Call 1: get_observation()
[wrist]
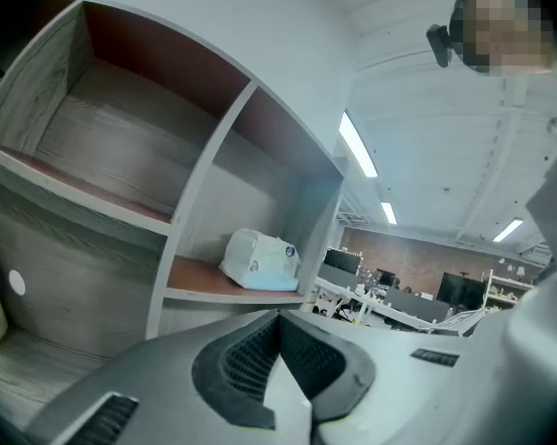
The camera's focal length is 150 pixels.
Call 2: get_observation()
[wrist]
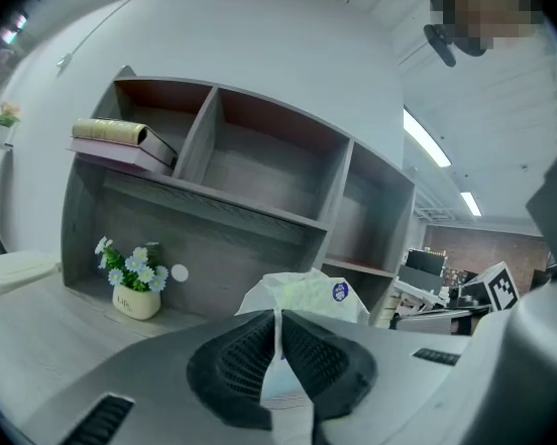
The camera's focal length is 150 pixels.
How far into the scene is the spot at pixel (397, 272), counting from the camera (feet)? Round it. 1
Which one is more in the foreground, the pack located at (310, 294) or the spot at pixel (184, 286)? pack located at (310, 294)
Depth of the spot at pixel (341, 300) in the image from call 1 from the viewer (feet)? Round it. 7
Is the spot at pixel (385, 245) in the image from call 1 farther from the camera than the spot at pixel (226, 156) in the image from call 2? yep
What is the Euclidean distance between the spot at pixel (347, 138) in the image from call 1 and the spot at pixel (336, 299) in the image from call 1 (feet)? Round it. 8
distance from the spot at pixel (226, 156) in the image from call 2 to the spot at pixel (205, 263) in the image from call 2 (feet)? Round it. 1
